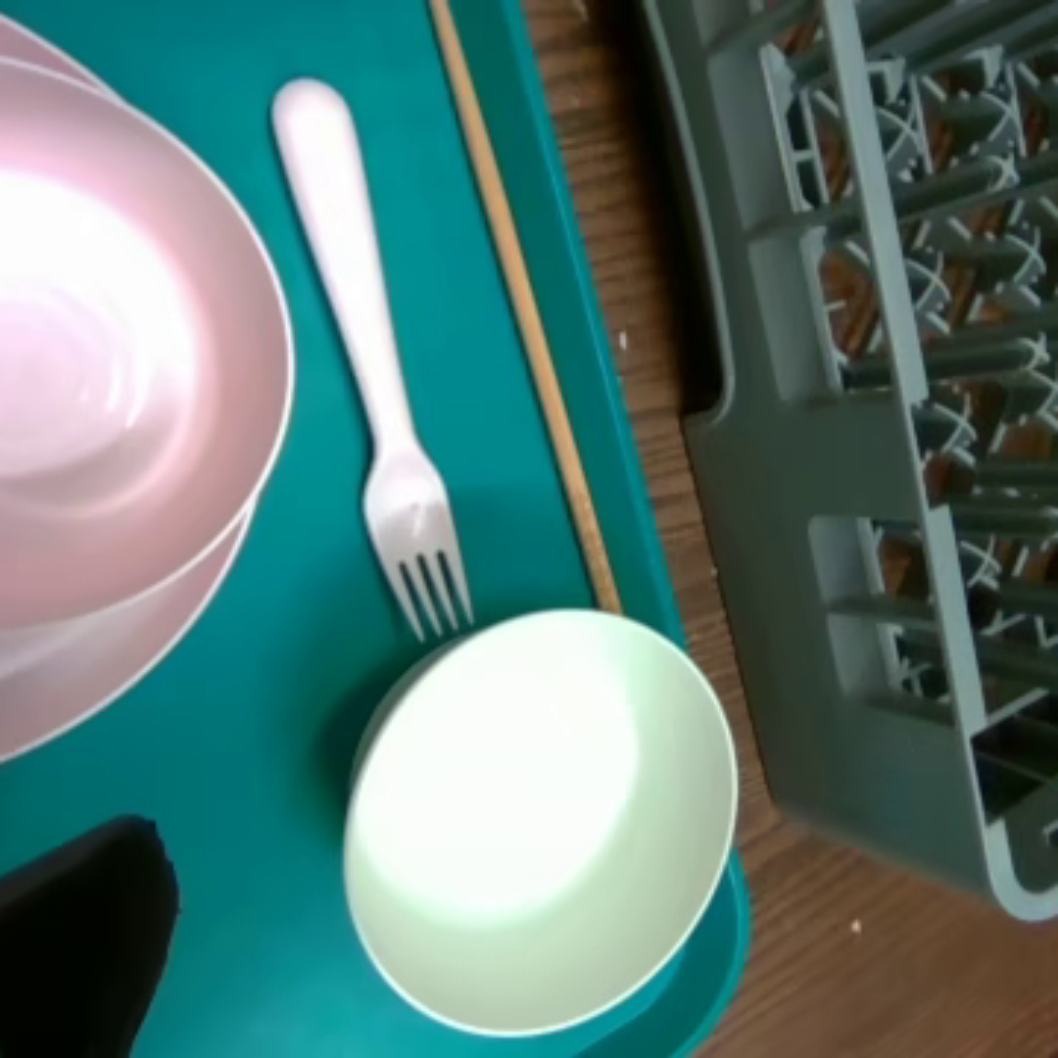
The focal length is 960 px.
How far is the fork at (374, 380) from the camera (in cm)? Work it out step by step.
True span ≈ 15.9 cm
Edges: (300, 79), (436, 630)
Apparent span = sqrt((436 - 300)^2 + (630 - 79)^2) = 568 px
Depth = focal length * true span / apparent span = 960 * 15.9 / 568 = 26.9 cm
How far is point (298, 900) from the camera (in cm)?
28.0
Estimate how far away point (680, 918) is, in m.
0.288
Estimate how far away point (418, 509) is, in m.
0.282
